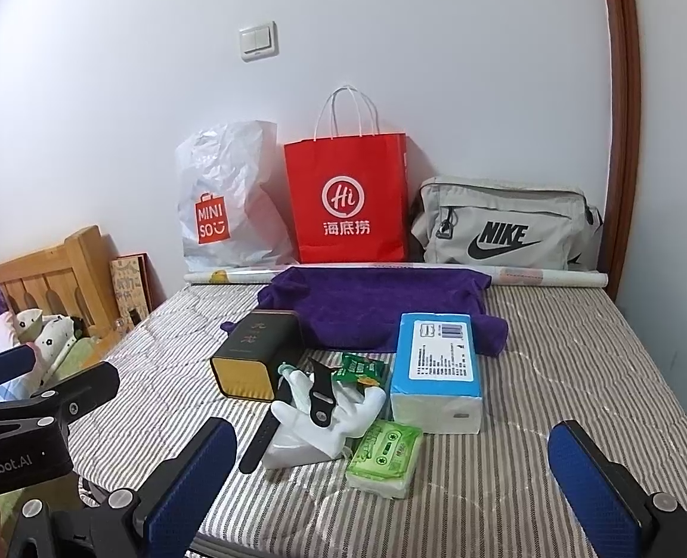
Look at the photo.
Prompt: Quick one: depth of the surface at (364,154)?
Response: Estimated at 0.674m.

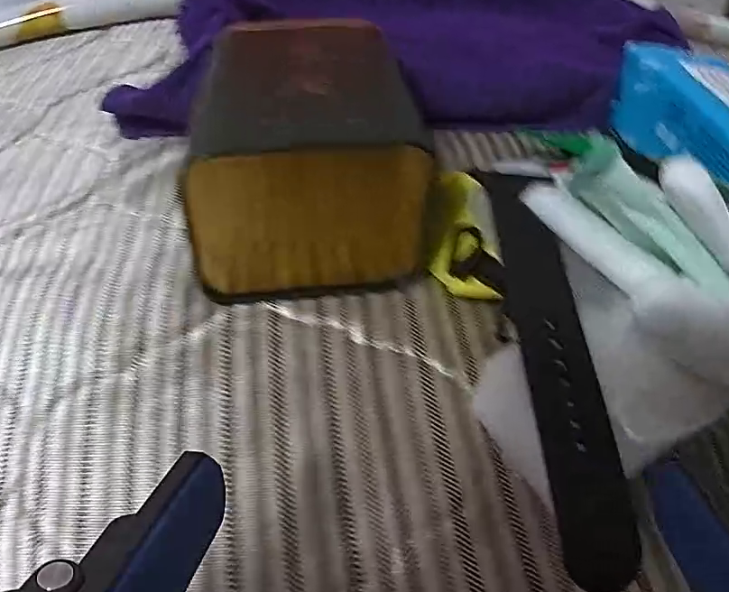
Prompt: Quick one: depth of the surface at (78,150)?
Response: Estimated at 0.271m.

